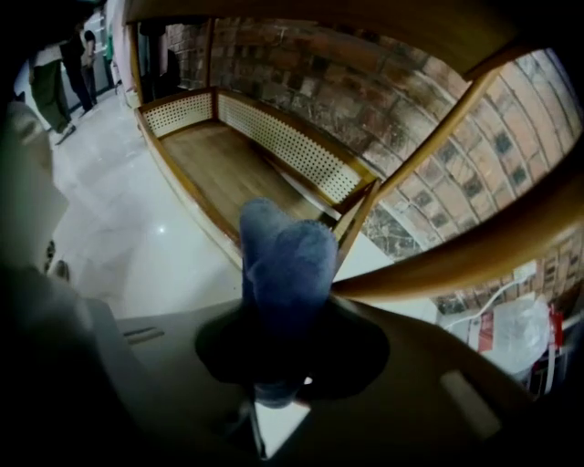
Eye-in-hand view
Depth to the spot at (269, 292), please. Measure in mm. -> 79mm or so.
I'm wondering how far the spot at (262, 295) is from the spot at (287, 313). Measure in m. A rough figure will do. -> That's roughly 0.02m.
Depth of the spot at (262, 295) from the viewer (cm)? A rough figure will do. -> 8cm or so.
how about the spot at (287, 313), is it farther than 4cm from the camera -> yes
